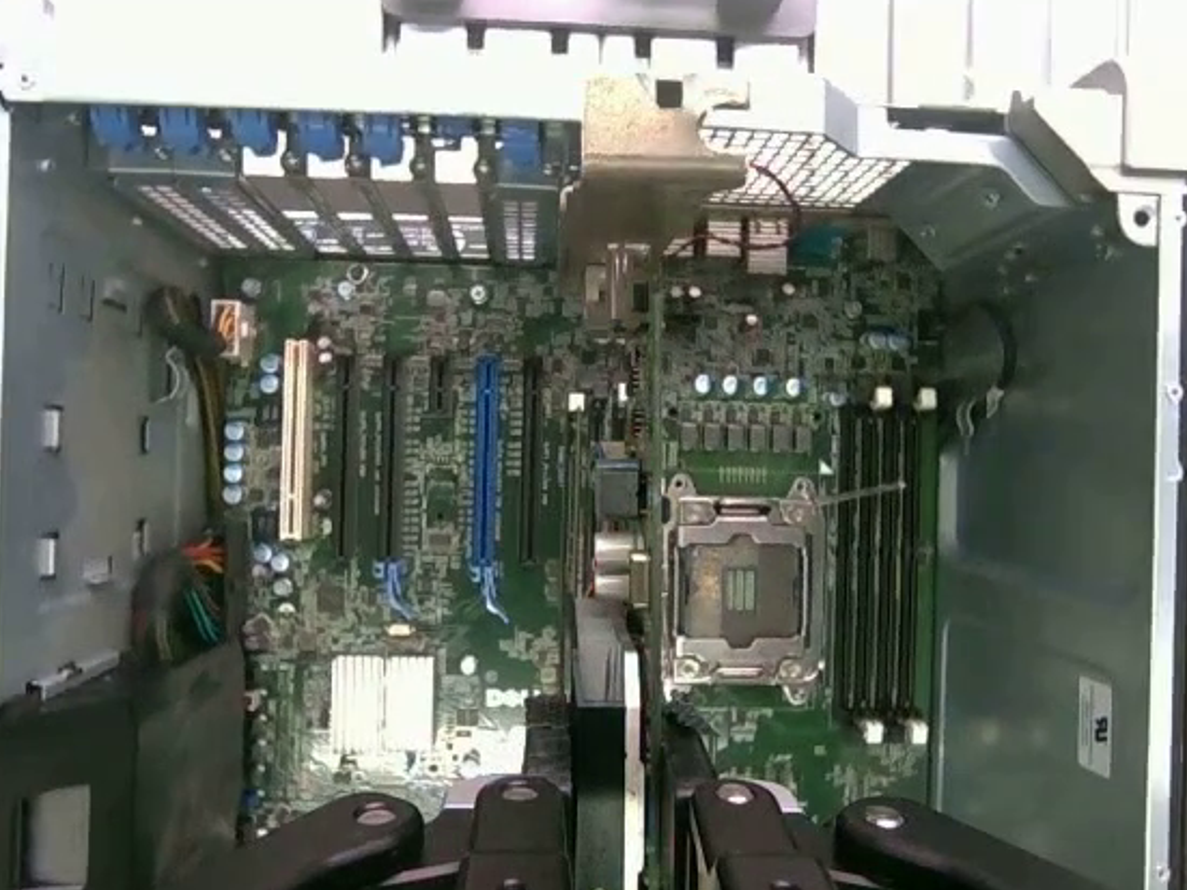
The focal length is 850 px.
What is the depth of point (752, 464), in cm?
38.4
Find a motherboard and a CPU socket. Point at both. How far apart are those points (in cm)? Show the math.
Motherboard: at (455, 462), depth ≈ 37.7 cm
CPU socket: at (742, 559), depth ≈ 38.1 cm
Offset across the image ≈ 13.5 cm
Depth offset = 38.1 - 37.7 = 0.4 cm
Total distance = sqrt(offset across the image^2 + depth offset^2) = sqrt(13.5^2 + 0.4^2) = 13.5 cm
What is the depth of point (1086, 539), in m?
0.276
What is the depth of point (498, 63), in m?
0.230
